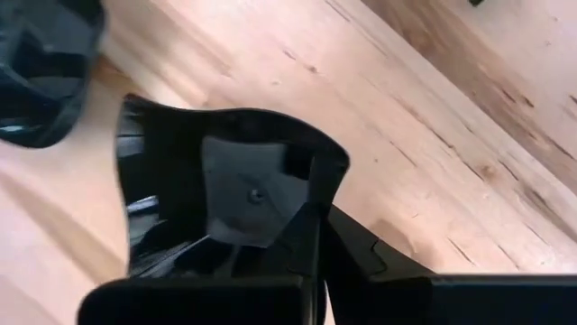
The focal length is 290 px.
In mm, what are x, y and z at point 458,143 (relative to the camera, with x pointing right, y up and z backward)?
(65, 8, -116)

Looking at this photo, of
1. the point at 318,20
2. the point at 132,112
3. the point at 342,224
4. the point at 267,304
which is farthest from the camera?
the point at 132,112

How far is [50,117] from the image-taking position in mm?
131

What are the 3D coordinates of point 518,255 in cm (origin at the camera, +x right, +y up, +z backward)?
(9.4, -3.8, -12.2)

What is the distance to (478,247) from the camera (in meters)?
0.125

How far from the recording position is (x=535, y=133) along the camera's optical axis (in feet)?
0.359

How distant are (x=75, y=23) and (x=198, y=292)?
0.497 feet

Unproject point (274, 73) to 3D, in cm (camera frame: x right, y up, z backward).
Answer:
(-0.9, 3.8, -12.4)

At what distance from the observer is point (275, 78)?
0.409 ft

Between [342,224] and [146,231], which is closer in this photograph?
[342,224]

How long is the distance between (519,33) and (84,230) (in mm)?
231

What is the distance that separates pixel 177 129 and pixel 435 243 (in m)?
0.126

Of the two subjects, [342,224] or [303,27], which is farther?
[303,27]

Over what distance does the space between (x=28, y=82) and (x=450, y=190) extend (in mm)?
192

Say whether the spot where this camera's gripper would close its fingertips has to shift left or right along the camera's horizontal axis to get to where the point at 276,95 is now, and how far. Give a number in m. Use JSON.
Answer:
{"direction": "left", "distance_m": 0.019}

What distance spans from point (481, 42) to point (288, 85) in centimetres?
7.4

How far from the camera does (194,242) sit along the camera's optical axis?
135 millimetres

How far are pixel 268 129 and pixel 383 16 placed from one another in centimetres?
6.2

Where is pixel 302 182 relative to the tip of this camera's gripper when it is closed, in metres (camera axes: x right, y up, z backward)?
(-0.008, 0.011, -0.012)

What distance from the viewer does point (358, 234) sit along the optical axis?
0.253 feet

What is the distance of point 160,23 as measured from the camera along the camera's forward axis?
0.422ft

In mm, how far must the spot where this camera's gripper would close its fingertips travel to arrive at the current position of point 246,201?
37

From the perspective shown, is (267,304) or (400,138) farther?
(400,138)

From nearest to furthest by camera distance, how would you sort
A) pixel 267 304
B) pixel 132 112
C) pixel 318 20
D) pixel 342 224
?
pixel 267 304 → pixel 342 224 → pixel 318 20 → pixel 132 112

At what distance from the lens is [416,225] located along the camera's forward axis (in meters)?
0.129

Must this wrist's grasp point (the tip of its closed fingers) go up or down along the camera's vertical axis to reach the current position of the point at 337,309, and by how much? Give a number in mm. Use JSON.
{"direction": "down", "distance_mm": 21}

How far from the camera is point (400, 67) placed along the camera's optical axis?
0.113 metres
